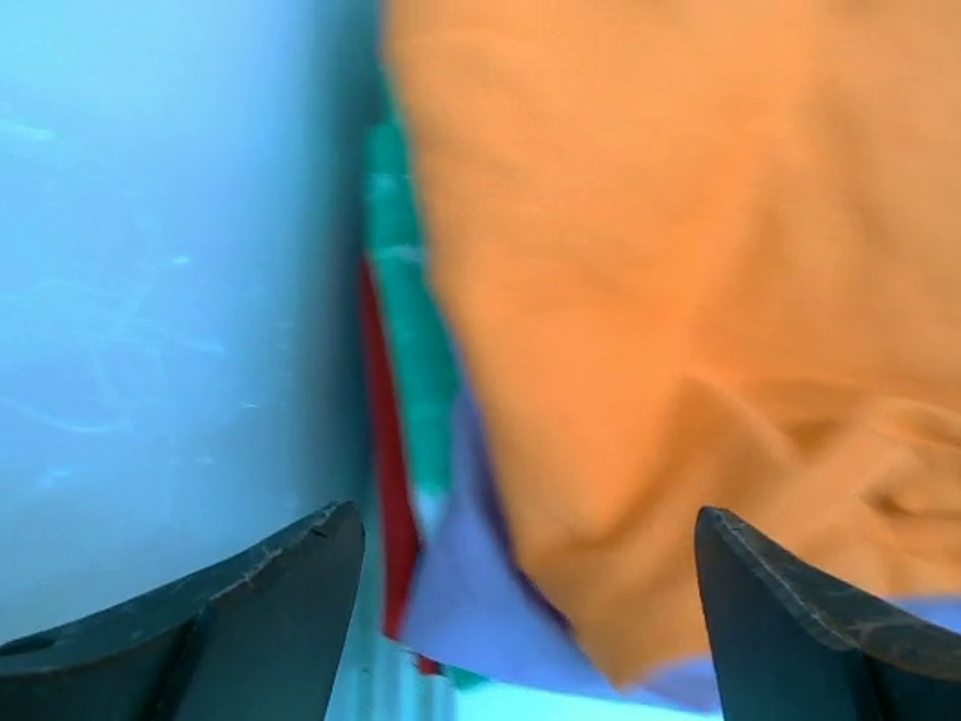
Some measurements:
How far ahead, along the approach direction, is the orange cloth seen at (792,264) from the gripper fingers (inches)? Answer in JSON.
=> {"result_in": 5.3}
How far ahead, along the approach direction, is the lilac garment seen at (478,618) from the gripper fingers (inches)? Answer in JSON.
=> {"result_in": 1.0}
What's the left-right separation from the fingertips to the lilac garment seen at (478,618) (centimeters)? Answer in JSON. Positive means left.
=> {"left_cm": 1.9}
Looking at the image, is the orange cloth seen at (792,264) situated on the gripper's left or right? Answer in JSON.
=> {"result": "right"}
